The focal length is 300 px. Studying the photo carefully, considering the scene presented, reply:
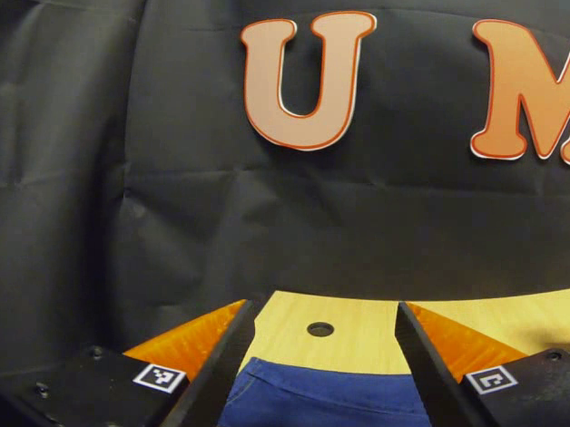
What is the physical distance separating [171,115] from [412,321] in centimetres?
66.1

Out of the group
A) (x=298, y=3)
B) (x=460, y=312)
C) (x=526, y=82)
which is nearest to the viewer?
(x=526, y=82)

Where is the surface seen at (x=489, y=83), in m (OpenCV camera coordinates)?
(0.368, -0.264, 0.381)

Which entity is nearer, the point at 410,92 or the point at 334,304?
the point at 410,92

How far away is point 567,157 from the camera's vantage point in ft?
1.221

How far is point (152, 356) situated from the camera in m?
0.095

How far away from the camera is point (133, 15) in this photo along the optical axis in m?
0.497

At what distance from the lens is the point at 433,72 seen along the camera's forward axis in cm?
41.6

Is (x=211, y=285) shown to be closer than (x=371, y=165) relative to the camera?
No

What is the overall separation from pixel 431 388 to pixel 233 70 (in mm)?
690

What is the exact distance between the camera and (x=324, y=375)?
0.438m

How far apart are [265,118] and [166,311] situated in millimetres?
648

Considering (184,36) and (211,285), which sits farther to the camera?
(211,285)

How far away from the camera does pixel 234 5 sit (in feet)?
1.681

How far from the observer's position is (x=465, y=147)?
0.448m

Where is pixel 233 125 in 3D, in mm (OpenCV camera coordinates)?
(-121, -222, 623)

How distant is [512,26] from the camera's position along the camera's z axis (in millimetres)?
306

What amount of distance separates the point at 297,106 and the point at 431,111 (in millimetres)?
269

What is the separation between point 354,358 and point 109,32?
0.965 m

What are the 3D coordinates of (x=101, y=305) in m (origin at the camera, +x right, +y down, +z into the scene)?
(-0.487, 0.283, 0.614)

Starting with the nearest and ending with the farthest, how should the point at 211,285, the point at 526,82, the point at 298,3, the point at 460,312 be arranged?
the point at 526,82 → the point at 298,3 → the point at 460,312 → the point at 211,285

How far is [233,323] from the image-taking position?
132 millimetres

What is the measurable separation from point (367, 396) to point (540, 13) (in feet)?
2.921
